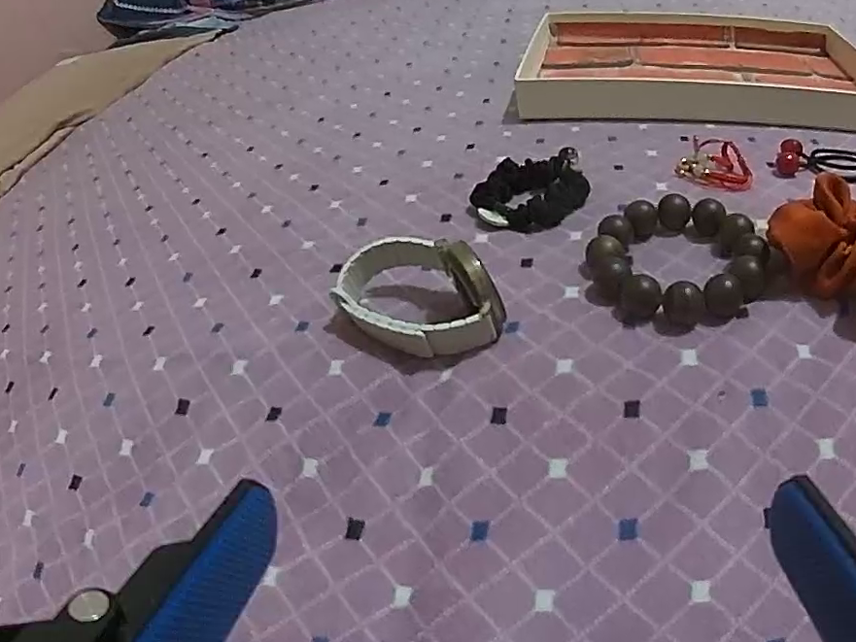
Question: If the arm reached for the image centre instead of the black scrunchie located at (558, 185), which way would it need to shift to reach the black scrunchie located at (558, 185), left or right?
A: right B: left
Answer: A

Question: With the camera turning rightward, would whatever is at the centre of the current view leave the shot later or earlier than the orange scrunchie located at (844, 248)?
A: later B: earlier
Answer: B

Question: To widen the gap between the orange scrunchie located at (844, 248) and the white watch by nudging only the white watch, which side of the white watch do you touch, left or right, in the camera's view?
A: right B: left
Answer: A

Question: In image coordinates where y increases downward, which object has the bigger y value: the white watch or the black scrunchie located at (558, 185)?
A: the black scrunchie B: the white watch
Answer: B

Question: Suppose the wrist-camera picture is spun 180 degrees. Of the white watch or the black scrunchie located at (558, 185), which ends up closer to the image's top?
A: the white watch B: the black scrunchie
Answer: A

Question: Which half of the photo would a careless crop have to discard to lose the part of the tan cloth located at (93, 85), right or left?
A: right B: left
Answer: B

